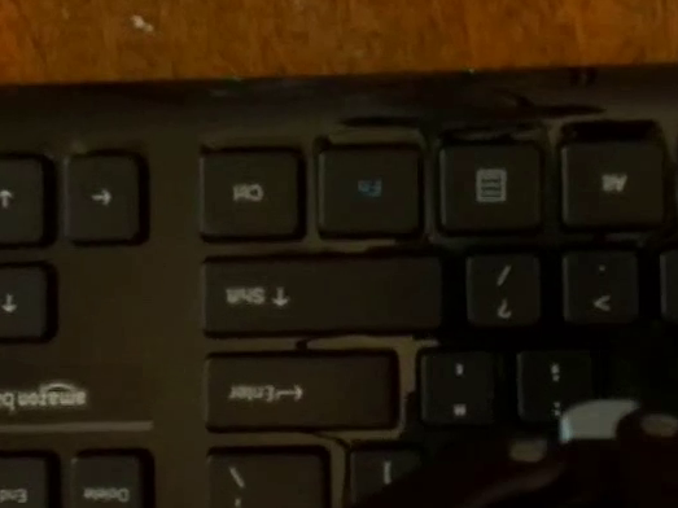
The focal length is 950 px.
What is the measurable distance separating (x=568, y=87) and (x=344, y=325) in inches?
2.54

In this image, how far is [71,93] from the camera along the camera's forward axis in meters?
0.20

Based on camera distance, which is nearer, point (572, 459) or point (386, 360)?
point (572, 459)

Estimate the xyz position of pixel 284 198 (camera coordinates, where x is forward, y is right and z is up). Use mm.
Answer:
(190, -10, 11)

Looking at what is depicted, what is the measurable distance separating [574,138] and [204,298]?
7.9 centimetres

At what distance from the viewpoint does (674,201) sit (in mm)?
179

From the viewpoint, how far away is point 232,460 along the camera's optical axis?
0.19 m

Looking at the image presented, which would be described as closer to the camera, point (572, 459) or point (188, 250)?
point (572, 459)

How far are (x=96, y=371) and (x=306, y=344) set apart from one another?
42 mm

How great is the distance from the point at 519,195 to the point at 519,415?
0.141 ft

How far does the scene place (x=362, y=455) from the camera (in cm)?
18.6

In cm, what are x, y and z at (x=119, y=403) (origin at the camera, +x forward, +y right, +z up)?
(19.7, -4.3, -3.0)

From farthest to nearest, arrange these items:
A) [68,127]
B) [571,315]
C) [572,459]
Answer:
[68,127], [571,315], [572,459]

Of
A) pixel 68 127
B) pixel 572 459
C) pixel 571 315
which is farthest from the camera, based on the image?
pixel 68 127

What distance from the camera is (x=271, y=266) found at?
19.0 cm

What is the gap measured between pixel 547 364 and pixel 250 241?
0.06m

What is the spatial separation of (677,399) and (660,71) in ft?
0.26

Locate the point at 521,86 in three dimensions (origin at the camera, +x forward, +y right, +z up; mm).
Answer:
(187, 36, 33)

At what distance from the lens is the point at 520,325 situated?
0.596ft

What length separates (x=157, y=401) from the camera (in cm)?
19.6

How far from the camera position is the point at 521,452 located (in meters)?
0.12

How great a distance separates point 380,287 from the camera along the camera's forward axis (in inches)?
7.35
